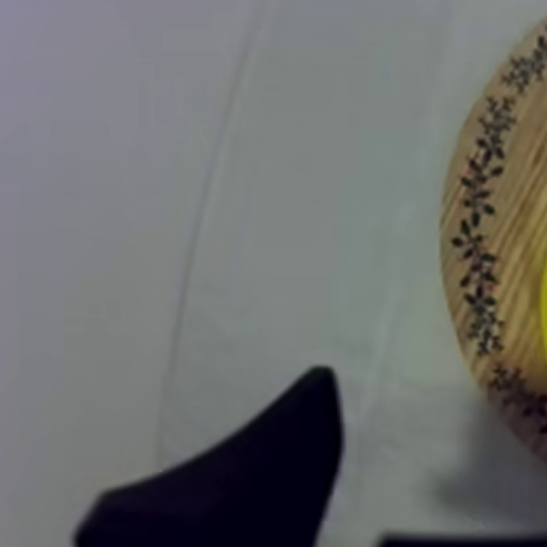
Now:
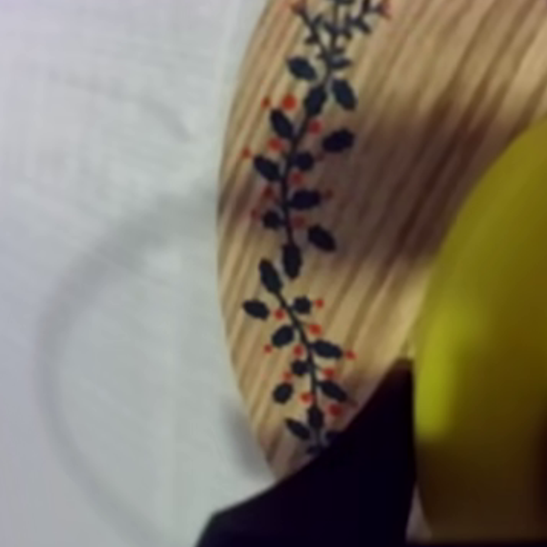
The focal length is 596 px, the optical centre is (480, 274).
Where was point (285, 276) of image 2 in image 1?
[472, 228]
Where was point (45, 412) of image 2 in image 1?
[310, 329]
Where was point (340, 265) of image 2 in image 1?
[495, 221]
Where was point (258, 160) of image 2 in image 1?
[462, 181]
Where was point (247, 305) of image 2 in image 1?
[454, 241]
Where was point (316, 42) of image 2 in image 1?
[485, 136]
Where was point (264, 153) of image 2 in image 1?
[465, 179]
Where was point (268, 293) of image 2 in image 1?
[464, 235]
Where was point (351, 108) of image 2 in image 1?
[500, 161]
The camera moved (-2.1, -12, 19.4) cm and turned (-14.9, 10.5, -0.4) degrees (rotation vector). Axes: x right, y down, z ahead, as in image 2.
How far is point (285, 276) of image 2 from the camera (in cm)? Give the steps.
Same point in image 1: (472, 228)
Lens distortion: too large to triangulate
Depth by eye ≈ 14.0 cm
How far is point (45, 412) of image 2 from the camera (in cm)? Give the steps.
Same point in image 1: (310, 329)
Lens distortion: too large to triangulate
Depth by eye ≈ 18.3 cm
